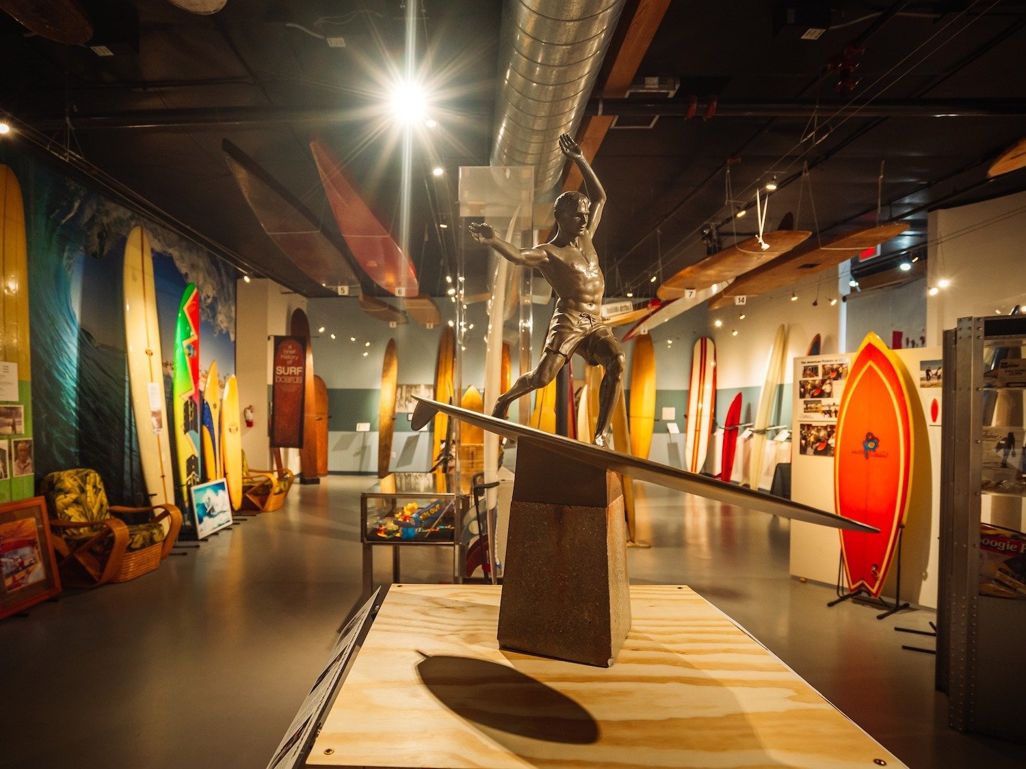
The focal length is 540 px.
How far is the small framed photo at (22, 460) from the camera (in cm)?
419.9
